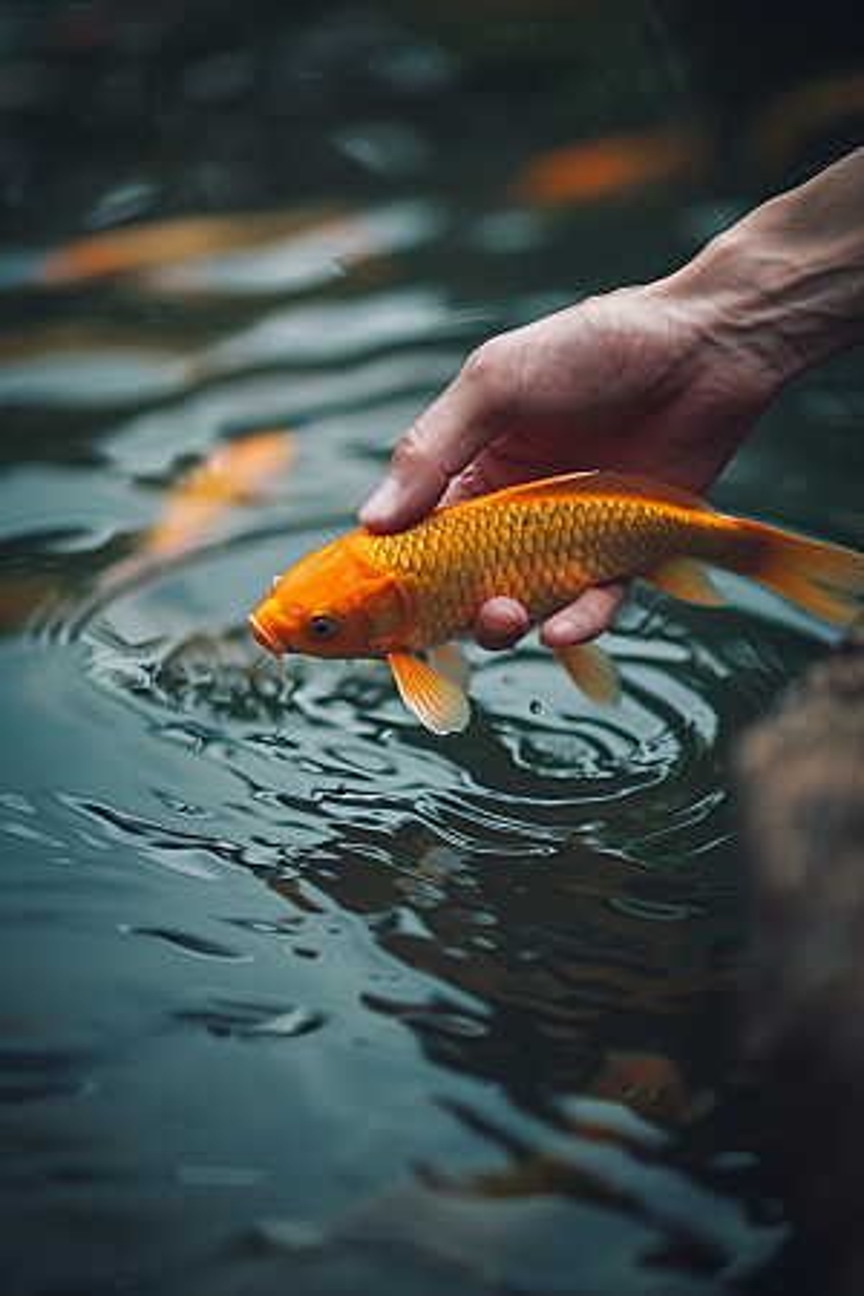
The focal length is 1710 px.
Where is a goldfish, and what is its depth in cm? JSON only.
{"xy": [220, 488], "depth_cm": 70.7}
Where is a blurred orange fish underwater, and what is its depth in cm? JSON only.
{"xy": [174, 243], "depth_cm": 84.8}
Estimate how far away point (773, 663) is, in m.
0.609
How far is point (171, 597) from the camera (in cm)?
64.1
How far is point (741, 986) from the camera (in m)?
0.467
